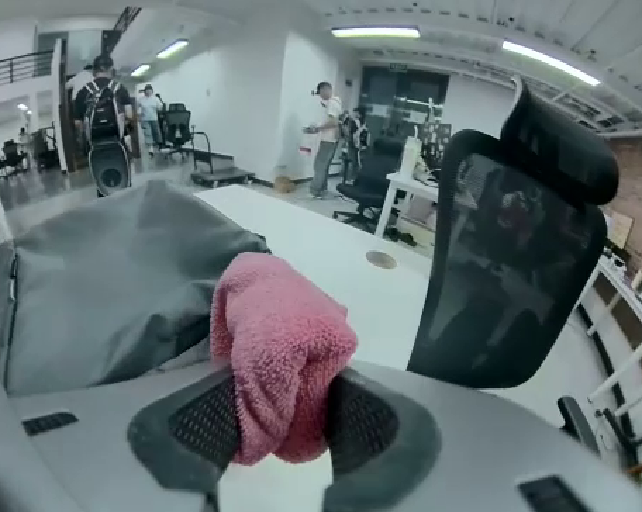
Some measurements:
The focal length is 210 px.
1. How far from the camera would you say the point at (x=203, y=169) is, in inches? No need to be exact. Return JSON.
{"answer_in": 115}
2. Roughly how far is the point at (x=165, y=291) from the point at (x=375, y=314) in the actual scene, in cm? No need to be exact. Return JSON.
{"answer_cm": 25}
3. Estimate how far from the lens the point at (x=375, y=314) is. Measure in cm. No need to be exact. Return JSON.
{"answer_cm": 28}
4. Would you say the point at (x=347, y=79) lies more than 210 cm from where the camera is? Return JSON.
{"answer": true}
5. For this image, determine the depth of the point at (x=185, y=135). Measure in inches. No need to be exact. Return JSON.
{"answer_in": 124}
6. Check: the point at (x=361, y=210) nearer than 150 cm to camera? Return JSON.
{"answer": false}
